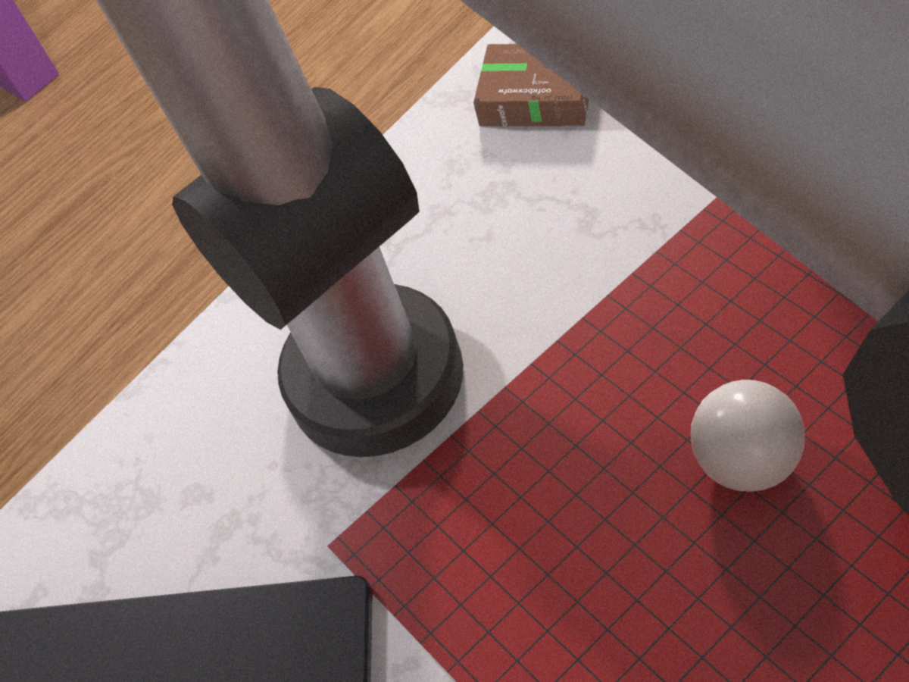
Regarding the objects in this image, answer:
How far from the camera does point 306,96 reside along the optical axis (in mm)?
624

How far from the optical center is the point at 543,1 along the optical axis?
0.898 feet

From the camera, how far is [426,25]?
227.7cm

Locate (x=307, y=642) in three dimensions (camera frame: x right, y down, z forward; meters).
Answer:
(-0.091, 0.185, 0.726)

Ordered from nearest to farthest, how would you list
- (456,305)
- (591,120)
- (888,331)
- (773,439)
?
(888,331)
(773,439)
(456,305)
(591,120)

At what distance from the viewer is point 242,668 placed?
725mm

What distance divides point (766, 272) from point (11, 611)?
0.562 meters

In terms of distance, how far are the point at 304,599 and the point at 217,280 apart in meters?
1.331

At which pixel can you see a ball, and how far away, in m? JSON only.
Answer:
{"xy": [748, 436], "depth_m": 0.690}

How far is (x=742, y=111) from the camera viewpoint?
0.249 m

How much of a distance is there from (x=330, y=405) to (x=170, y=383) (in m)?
0.152

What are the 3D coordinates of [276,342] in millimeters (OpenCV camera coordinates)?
(-133, 1, 880)

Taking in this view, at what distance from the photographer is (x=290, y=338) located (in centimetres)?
83.4

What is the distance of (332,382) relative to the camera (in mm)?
782

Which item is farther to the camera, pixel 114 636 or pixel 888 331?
pixel 114 636

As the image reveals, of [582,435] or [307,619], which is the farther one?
[582,435]

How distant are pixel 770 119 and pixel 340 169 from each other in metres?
0.426

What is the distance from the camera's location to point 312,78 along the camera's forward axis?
2255 millimetres
